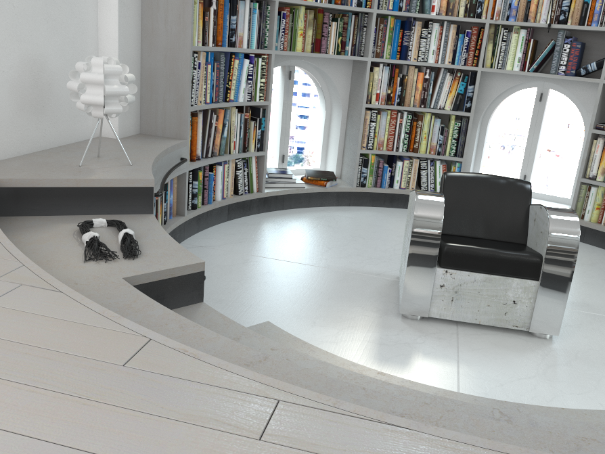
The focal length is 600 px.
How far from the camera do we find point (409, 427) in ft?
3.78

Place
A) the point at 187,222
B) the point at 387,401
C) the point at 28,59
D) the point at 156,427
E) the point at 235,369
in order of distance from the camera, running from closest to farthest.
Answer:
the point at 156,427
the point at 235,369
the point at 387,401
the point at 28,59
the point at 187,222

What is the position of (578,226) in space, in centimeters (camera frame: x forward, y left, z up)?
(300, -138, 0)

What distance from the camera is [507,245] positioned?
10.8 feet

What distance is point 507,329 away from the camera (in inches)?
126

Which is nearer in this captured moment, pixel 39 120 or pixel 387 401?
pixel 387 401

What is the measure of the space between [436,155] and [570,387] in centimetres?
290

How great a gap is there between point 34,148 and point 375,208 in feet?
9.96

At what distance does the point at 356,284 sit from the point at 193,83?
65.3 inches

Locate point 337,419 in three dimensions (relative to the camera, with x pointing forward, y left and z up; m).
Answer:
(1.16, -0.07, -0.37)

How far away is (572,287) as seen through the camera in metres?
3.91

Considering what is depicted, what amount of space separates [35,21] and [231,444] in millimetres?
2694

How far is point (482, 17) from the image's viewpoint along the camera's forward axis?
492 centimetres

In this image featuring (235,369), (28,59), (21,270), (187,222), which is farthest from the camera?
(187,222)

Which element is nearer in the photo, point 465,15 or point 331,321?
point 331,321

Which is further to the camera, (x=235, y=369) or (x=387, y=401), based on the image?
(x=387, y=401)

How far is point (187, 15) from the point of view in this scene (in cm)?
366

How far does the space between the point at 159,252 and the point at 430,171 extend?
3.45 metres

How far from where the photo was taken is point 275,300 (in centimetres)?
330

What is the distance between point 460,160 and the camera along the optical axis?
17.2 feet

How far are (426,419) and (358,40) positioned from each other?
402 cm

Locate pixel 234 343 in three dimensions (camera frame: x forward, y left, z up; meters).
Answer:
(1.75, 0.20, -0.34)

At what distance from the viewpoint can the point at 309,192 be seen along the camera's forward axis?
16.8 feet
